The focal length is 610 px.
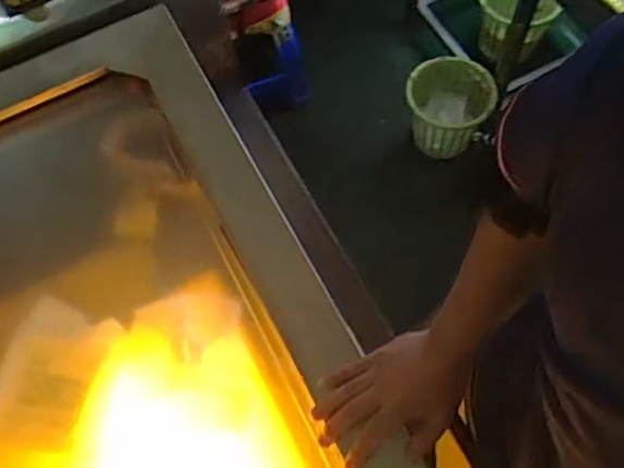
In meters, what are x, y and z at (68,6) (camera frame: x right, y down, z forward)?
(-0.369, -0.345, 0.925)

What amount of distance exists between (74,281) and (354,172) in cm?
115.5

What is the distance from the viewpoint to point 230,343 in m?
0.91

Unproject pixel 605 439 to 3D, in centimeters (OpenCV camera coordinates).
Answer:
(15.0, 10.5, 31.2)

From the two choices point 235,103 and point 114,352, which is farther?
point 235,103

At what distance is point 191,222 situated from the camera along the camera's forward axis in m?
1.05

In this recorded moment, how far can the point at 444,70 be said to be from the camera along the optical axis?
1.80 meters

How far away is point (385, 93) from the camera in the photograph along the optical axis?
76.81 inches

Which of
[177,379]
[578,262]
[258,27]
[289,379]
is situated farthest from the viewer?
[258,27]

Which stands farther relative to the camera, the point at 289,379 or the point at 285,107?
the point at 285,107

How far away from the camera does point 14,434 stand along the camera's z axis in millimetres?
864

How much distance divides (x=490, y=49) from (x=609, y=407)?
191.4 centimetres

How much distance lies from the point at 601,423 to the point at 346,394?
354 millimetres

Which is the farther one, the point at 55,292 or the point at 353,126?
the point at 353,126

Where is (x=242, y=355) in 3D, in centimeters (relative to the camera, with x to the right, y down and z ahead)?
(-10.1, 17.7, 88.4)

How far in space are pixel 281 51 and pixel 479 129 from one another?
0.62m

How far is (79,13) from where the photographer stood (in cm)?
93.7

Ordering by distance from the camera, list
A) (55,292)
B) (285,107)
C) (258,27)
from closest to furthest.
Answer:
(55,292) < (258,27) < (285,107)

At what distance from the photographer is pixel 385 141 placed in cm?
200.2

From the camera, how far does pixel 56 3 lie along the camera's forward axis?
91.9 cm

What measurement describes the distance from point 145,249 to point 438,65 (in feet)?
3.65

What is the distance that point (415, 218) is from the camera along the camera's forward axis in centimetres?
207.8

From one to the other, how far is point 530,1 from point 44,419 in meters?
1.38
